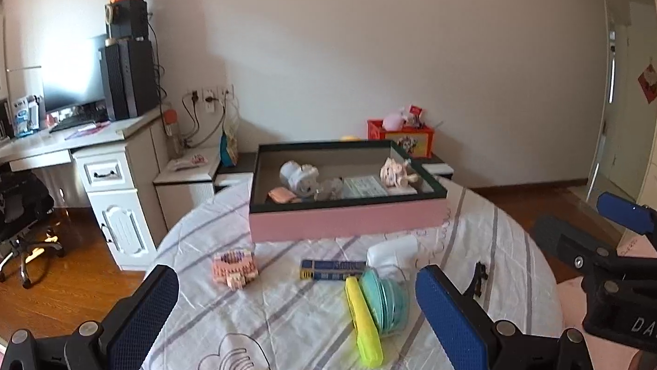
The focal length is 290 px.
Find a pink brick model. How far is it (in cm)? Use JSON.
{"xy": [232, 267], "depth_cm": 30.2}
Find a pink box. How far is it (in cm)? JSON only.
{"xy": [348, 217], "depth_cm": 37.3}
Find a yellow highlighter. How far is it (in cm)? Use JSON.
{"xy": [369, 345], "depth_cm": 21.1}
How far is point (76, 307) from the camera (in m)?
1.010
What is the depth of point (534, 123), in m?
1.621
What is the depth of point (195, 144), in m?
1.537
